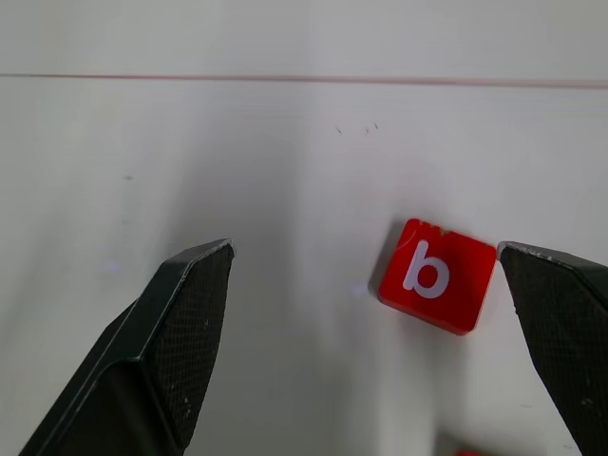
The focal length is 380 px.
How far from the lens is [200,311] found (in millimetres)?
78

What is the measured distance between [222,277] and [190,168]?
8.5 centimetres

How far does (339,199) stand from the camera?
0.504ft

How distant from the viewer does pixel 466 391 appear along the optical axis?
11.8cm

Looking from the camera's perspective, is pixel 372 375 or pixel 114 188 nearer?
pixel 372 375

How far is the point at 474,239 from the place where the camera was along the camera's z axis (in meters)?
0.132

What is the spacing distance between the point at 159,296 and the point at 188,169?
106 mm

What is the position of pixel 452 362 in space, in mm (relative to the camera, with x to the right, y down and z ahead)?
(50, 44, 122)

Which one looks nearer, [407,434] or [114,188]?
[407,434]

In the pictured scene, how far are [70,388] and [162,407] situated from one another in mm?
14

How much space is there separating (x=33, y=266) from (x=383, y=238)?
13.7 cm

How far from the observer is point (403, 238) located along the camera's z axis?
0.137 m

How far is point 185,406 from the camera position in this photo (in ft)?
0.224

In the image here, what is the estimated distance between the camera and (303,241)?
14.6 cm

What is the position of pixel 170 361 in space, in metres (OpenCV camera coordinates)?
(-0.022, 0.023, 0.064)

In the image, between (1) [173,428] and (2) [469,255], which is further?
(2) [469,255]

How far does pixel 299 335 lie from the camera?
12.9cm

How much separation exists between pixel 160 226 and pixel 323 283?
0.070 m

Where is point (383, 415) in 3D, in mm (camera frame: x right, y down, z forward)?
(27, 59, 118)

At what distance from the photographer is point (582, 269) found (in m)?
0.074

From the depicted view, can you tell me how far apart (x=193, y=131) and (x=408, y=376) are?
0.449ft

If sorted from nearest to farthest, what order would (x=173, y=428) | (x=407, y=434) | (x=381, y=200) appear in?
(x=173, y=428) → (x=407, y=434) → (x=381, y=200)

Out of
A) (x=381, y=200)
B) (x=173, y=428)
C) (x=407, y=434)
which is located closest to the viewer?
(x=173, y=428)
